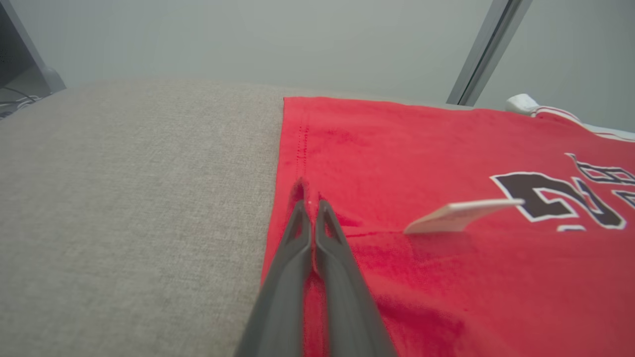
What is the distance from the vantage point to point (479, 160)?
0.167 m

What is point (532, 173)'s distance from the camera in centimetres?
15.6

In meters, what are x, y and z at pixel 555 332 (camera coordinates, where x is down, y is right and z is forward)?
(0.061, 0.091, 0.088)

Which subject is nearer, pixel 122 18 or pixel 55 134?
pixel 55 134

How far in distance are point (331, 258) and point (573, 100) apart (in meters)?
0.729

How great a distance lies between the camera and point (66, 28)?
0.401m

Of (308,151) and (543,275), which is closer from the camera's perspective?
(543,275)

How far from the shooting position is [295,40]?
0.449 meters

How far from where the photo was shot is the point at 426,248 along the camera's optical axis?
0.364 feet

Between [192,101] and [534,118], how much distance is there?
31.8cm

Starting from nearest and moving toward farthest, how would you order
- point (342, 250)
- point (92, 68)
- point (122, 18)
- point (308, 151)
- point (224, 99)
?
point (342, 250)
point (308, 151)
point (224, 99)
point (122, 18)
point (92, 68)

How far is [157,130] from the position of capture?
18.4 centimetres

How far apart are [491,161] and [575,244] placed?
0.068 m

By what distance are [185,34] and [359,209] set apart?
478 mm

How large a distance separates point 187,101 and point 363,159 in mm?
172

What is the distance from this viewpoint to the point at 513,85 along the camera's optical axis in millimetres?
501

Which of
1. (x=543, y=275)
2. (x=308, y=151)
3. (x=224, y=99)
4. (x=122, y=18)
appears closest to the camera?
(x=543, y=275)

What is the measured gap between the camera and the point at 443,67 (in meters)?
0.481

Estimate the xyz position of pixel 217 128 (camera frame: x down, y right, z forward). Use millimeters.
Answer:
(-34, -77, 190)

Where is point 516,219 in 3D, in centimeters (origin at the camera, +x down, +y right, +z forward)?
(2.5, 10.6, 12.7)

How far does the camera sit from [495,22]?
1.409 ft

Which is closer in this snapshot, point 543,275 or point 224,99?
point 543,275

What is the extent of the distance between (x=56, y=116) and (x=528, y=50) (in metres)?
0.707
